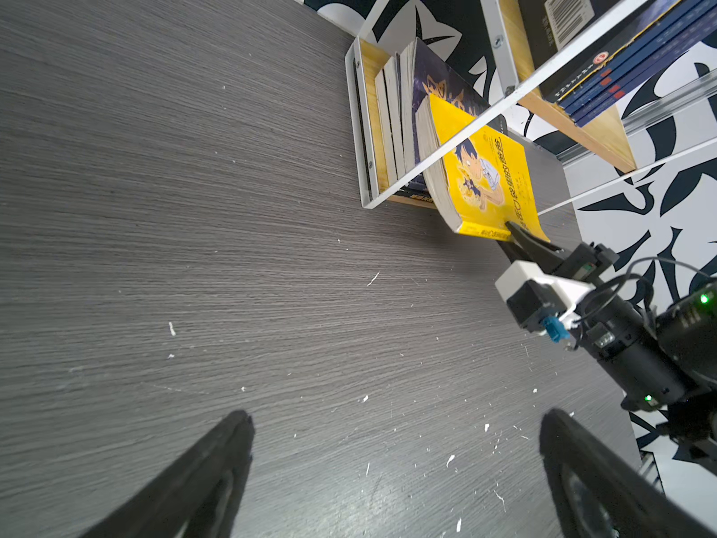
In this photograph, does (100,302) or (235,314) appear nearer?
(100,302)

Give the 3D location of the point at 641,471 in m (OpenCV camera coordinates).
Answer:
(0.609, 0.408, 0.590)

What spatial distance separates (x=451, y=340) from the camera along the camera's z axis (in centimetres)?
38.7

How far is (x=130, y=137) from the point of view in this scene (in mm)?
256

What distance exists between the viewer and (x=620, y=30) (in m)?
0.154

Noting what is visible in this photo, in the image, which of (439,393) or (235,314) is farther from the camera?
(439,393)

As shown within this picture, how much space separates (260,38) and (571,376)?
68.6cm

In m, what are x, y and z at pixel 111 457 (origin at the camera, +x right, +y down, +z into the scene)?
(-0.150, 0.109, 0.212)

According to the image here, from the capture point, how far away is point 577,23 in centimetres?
17.6

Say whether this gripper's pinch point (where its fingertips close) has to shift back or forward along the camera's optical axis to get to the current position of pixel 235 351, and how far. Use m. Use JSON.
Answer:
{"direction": "forward", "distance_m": 0.164}

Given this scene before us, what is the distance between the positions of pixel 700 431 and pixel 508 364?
0.735ft

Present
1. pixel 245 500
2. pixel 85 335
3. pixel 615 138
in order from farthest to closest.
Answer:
pixel 615 138, pixel 245 500, pixel 85 335

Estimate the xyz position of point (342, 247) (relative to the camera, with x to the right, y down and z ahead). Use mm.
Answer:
(-14, -23, 334)

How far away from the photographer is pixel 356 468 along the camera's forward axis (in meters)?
0.287

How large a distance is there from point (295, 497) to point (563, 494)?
23.6 centimetres

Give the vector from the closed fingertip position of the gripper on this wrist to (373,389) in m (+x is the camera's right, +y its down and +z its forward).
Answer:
(0.006, 0.068, 0.219)

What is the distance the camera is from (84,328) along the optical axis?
21.9 centimetres

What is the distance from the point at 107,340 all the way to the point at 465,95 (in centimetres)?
42.7

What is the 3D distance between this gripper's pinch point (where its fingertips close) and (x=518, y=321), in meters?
0.178

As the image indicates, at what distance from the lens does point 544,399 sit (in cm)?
46.3

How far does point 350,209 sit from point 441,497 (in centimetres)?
31.4

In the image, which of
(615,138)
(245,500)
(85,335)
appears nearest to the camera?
(85,335)

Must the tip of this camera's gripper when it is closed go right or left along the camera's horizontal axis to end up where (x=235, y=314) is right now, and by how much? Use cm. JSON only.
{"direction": "left", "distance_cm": 11.1}

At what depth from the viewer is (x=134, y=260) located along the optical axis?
24.0 cm

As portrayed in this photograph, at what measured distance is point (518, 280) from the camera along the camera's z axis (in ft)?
0.767

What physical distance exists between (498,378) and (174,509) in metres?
0.435
